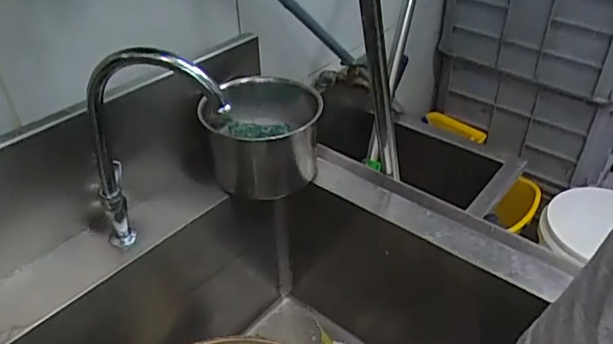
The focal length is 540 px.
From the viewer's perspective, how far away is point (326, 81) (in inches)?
45.70

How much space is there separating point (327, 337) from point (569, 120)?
0.886 m

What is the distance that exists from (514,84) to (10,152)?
1.241m

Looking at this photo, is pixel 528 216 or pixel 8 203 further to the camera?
pixel 528 216

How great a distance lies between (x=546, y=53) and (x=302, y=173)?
87.1 cm

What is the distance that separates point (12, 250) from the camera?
2.316 feet

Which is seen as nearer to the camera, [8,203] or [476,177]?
[8,203]

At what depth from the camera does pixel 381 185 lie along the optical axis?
802 millimetres

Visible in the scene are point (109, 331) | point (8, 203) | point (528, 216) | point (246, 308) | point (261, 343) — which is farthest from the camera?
point (528, 216)

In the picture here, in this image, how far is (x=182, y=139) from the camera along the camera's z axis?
2.700 feet

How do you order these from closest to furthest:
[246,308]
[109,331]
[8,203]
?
1. [8,203]
2. [109,331]
3. [246,308]

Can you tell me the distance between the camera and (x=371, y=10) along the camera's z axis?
70.7cm

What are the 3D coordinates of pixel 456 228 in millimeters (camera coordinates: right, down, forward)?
(200, 76, 724)

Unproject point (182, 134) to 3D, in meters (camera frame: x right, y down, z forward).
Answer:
(-0.187, -0.056, 0.816)

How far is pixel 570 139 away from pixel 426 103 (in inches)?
16.23

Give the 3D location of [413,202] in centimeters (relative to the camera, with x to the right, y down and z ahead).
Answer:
(15.2, 4.3, 77.1)

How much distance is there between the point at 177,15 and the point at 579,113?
1.028m

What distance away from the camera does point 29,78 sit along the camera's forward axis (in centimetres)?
95.5

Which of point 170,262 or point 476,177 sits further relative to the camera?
point 476,177

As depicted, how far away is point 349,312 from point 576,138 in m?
0.841

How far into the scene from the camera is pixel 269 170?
774 millimetres

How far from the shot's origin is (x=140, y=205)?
0.785 m

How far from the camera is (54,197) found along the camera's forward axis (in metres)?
0.711
